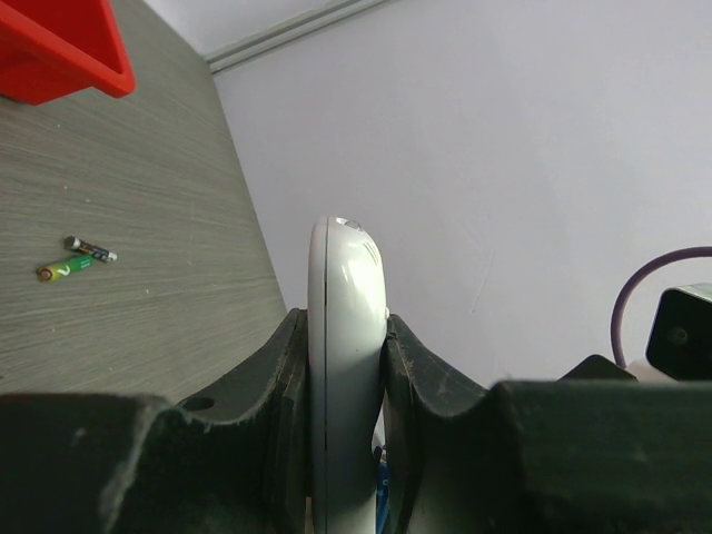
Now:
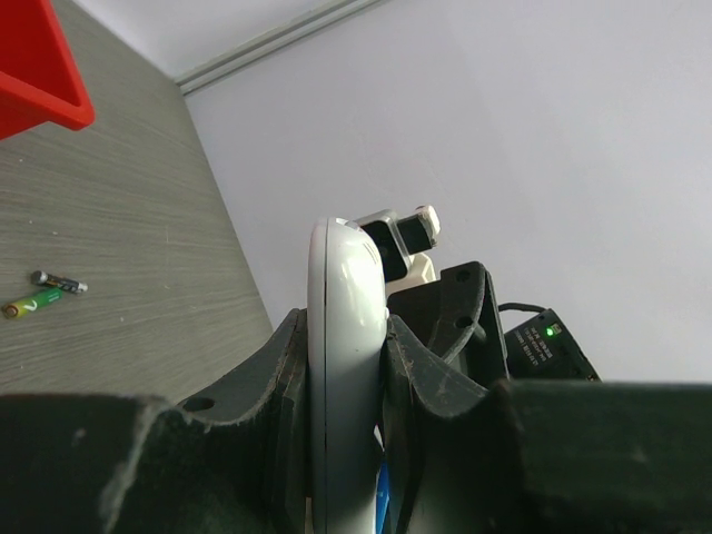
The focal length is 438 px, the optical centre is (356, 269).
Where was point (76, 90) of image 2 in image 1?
[119, 57]
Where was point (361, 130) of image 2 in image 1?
[388, 119]
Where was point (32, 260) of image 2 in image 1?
[66, 226]
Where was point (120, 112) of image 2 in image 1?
[153, 86]
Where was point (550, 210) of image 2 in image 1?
[575, 212]
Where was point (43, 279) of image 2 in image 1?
[77, 245]
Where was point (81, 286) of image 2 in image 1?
[111, 255]
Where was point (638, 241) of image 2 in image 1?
[663, 250]
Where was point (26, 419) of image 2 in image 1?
on the gripper
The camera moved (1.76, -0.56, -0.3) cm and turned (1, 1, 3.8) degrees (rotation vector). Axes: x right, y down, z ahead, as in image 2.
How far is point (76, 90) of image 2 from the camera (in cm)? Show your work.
Match in image 1: (119, 57)
Lens distortion: small
With the camera's turn undone = (119, 57) rotated by (-1, -1, -3.8) degrees = (98, 81)
Disparity in x = 98 − 76 = 22 px
Pixels from centre = 98 − 356 = -258 px
Depth = (focal length × move right − pixels from centre × move ahead) / disparity = (438 × 1.76 − (-258) × (-0.3)) / 22 = (770.88 − 77.4) / 22 = 693.48 / 22 = 31.5 cm
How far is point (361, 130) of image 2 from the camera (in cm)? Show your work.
Match in image 1: (388, 119)
Lens distortion: small
With the camera's turn undone = (388, 119) rotated by (-1, -1, -3.8) degrees = (370, 126)
Disparity in x = 370 − 361 = 9 px, too small to triangulate
Estimated depth ≈ 78.7 cm
